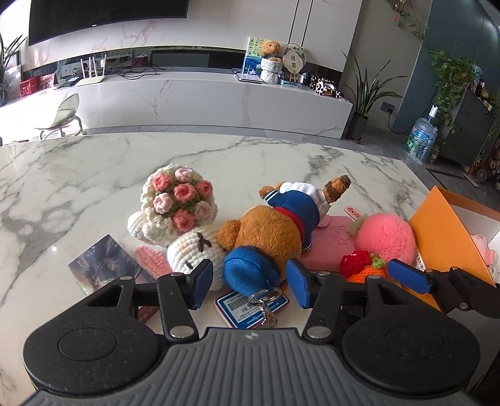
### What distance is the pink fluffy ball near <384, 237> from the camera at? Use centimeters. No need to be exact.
22 centimeters

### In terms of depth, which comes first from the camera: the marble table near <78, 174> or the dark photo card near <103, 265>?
the dark photo card

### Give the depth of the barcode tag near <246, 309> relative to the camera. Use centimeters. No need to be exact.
18 centimeters

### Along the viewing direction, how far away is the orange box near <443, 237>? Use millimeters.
184 millimeters

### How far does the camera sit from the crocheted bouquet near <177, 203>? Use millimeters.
180 millimeters

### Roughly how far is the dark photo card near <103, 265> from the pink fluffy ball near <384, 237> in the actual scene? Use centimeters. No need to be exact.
28 centimeters

